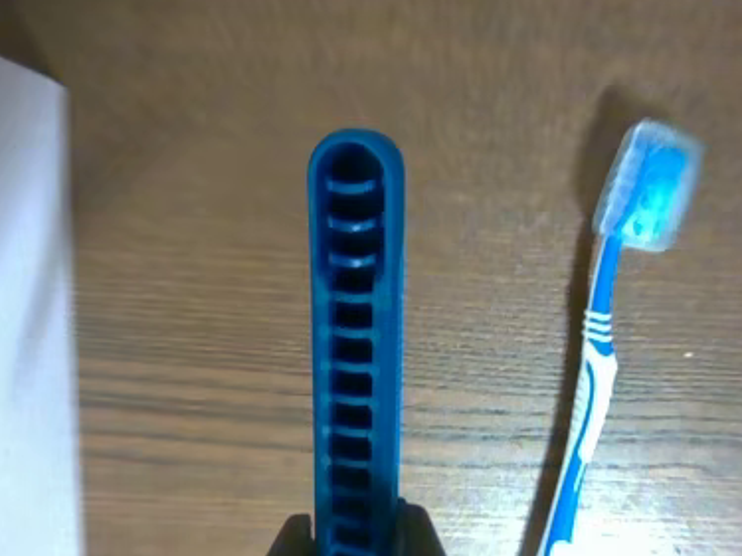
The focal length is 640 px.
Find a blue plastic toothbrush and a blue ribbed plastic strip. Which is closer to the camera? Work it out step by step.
Blue plastic toothbrush: pixel (651, 179), depth ≈ 19.9 cm
Blue ribbed plastic strip: pixel (357, 163), depth ≈ 8.3 cm
Comparison: 8.3 < 19.9
Closer: blue ribbed plastic strip
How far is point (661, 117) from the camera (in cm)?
21.0
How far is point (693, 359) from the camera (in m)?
0.224
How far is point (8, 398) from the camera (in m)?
0.170
